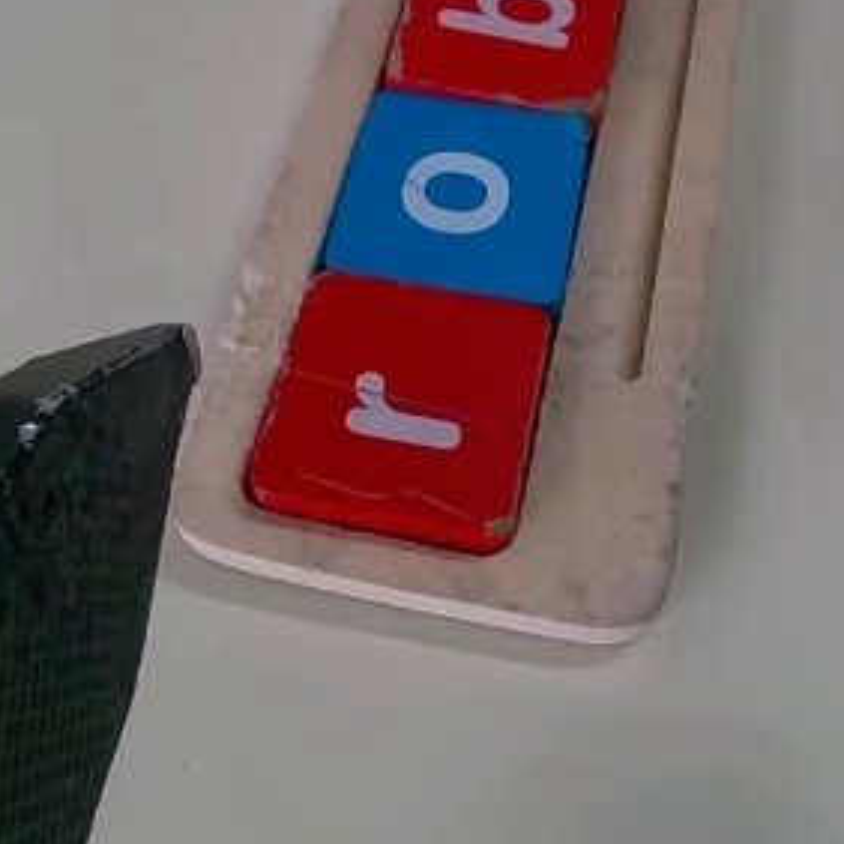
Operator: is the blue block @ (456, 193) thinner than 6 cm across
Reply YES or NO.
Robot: YES
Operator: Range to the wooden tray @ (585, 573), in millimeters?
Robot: 139 mm
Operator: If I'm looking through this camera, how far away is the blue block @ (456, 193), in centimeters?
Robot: 16.0 cm
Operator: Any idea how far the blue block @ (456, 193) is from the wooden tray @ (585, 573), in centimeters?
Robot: 5.4 cm
